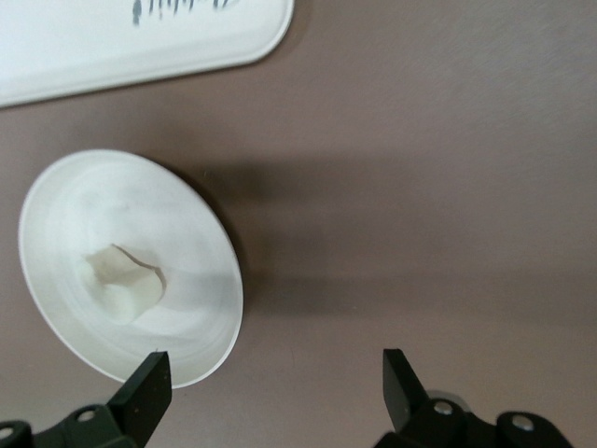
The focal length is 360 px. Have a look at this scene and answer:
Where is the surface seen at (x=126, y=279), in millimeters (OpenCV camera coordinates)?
(-140, 43, 289)

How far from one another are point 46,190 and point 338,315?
245 mm

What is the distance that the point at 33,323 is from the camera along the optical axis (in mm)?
353

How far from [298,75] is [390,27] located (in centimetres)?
6.0

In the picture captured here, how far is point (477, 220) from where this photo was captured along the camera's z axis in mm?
223

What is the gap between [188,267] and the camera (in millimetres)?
283

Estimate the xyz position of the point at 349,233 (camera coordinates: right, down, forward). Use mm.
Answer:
(33, 6, 246)

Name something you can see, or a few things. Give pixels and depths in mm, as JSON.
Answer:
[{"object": "bun", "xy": [122, 280], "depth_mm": 289}, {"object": "tray", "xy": [112, 47], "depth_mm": 249}, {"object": "plate", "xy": [187, 234], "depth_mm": 274}]

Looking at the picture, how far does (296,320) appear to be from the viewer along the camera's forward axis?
0.903 ft

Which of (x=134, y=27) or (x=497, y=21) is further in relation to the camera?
(x=134, y=27)

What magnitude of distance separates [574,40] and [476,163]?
0.08 meters

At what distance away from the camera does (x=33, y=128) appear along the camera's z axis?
288 millimetres

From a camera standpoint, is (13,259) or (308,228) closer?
(308,228)

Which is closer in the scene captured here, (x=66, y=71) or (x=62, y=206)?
(x=66, y=71)

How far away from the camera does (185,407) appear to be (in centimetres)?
33.1

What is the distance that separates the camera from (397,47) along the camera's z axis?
0.685ft

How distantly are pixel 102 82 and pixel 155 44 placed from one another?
0.05 m

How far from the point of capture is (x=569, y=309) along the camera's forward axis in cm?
22.4
